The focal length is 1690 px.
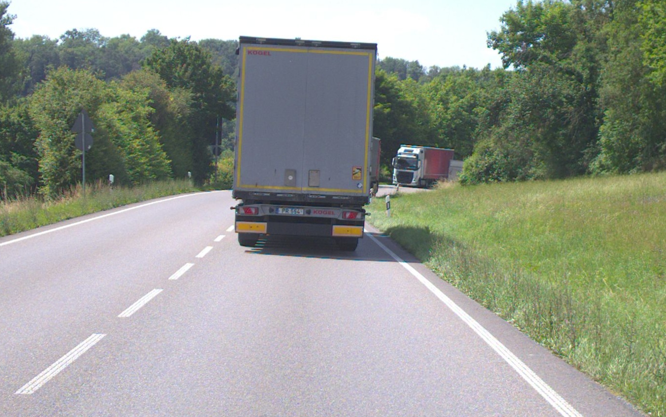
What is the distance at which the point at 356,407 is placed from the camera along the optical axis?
10666 millimetres

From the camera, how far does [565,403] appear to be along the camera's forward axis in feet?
36.4

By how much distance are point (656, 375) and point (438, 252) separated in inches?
748

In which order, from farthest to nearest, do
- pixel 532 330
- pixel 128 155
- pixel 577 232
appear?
pixel 128 155
pixel 577 232
pixel 532 330

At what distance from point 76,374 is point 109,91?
5788cm

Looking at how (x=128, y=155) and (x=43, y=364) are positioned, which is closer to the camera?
(x=43, y=364)

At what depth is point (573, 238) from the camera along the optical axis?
109 ft

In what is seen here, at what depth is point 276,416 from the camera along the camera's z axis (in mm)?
10251

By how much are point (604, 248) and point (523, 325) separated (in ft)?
45.0

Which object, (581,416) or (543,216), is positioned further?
(543,216)

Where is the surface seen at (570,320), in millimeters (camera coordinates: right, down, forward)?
(2181, 1016, 15455)

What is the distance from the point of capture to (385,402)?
11.0 m

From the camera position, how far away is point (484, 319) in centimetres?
1745

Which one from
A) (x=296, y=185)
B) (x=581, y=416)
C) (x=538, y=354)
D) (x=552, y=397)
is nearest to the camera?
(x=581, y=416)

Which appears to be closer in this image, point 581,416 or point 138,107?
point 581,416

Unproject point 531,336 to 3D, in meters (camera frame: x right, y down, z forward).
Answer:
(1.85, 1.18, 15.70)

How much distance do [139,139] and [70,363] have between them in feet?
206

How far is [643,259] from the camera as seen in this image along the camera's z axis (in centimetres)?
2512

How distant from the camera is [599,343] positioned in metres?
14.0

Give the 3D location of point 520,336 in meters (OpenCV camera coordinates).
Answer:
(1.75, 1.18, 15.75)

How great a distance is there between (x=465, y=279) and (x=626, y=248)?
6.23 meters

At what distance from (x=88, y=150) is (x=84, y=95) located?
8.92 ft

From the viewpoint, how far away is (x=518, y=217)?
45.1 meters
